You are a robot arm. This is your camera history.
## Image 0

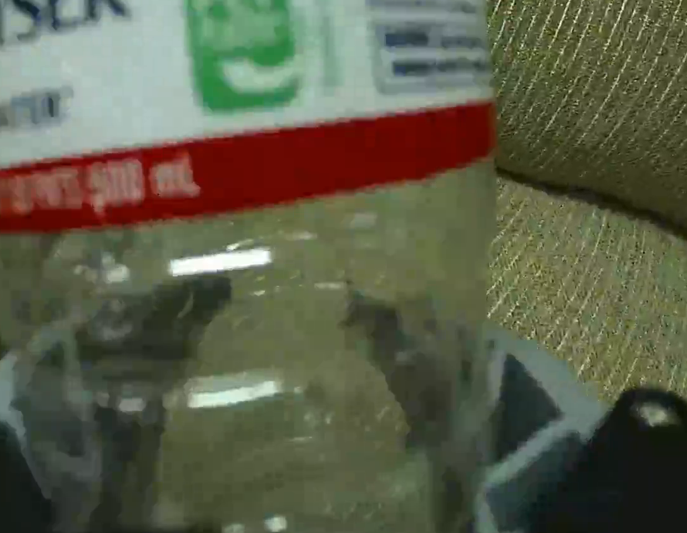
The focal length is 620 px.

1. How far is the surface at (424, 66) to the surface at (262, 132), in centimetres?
~2.1 centimetres
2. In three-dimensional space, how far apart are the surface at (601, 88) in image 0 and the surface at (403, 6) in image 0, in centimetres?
~35.0 centimetres
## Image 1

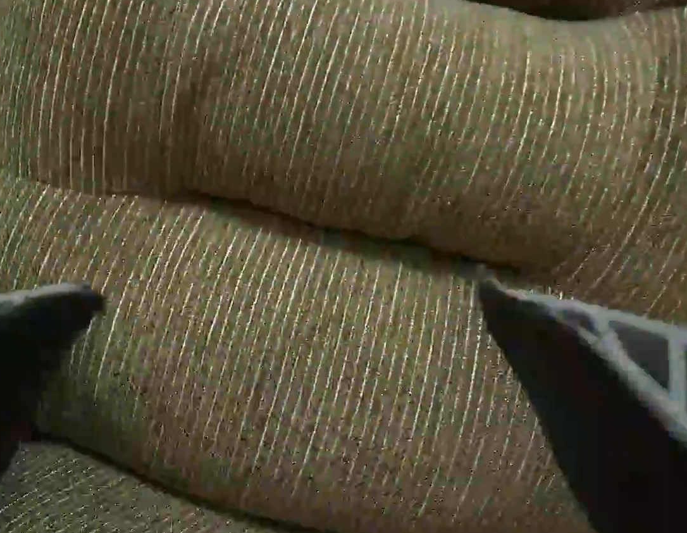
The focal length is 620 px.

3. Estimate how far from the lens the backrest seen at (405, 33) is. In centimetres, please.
~40.6 centimetres
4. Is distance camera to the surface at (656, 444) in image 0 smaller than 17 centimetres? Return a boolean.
True
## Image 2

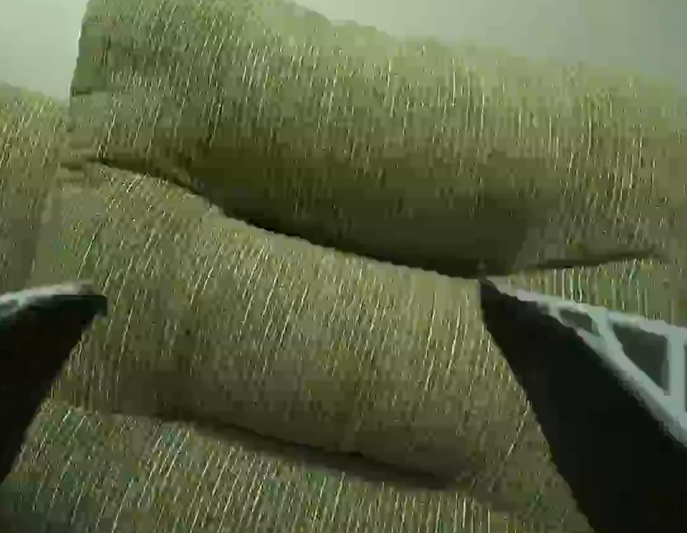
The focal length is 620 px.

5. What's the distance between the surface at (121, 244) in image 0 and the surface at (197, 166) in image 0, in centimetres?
~1.2 centimetres
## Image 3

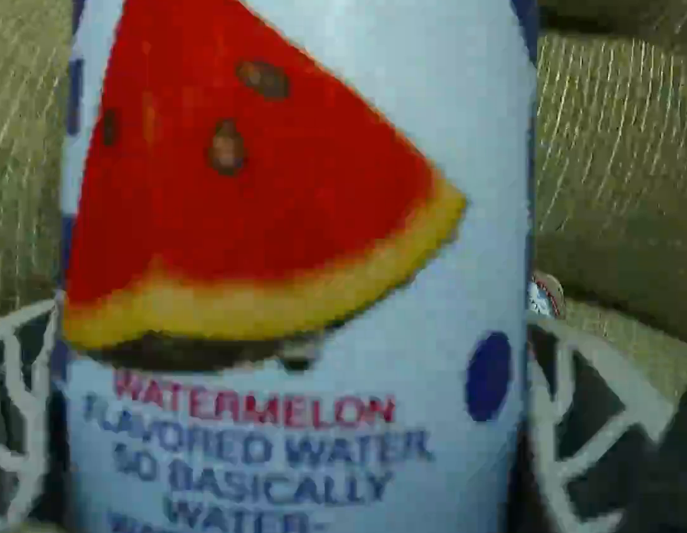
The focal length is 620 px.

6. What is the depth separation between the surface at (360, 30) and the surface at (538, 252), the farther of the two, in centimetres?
~45.1 centimetres
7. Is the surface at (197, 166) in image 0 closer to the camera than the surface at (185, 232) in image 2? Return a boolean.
True
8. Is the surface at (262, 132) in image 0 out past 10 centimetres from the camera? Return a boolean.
False
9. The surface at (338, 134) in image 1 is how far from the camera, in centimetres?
~40.7 centimetres
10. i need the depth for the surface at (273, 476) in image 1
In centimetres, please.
~43.9 centimetres
